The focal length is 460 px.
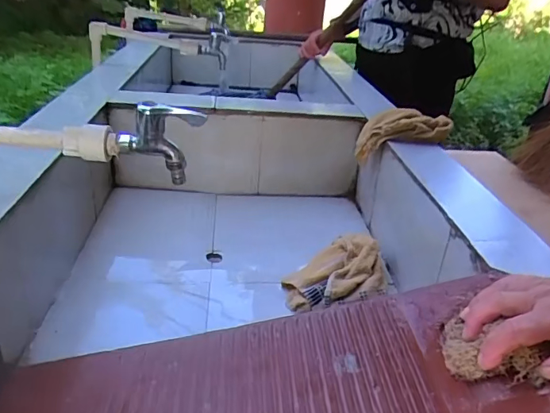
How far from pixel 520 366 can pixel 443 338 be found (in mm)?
64

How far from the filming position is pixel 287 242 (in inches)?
33.38

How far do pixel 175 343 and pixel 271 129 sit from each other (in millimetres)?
511

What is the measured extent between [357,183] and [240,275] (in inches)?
13.57

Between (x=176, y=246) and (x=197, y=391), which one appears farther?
(x=176, y=246)

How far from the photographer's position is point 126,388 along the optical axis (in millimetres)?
438

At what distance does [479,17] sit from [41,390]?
1.212 m

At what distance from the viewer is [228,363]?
1.444 ft

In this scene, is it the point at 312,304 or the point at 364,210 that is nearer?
the point at 312,304

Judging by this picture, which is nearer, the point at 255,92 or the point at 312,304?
the point at 312,304

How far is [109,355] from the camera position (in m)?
0.486

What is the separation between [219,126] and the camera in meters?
0.863

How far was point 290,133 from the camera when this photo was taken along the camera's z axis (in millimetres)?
891

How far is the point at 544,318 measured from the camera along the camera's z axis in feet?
1.187

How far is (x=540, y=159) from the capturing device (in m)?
2.462

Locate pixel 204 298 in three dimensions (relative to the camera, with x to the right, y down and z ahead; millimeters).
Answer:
(-110, 143, 715)

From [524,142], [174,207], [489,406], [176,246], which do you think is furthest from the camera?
[524,142]

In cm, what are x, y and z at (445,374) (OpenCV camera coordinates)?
(14.3, 14.1, 38.4)

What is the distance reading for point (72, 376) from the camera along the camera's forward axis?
473 millimetres

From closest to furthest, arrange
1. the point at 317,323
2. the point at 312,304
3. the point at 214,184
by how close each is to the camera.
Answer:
1. the point at 317,323
2. the point at 312,304
3. the point at 214,184

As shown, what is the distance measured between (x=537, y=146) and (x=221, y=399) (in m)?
2.579

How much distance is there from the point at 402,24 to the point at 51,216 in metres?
0.955

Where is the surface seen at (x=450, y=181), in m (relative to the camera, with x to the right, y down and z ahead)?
(0.589, -0.084, 1.535)
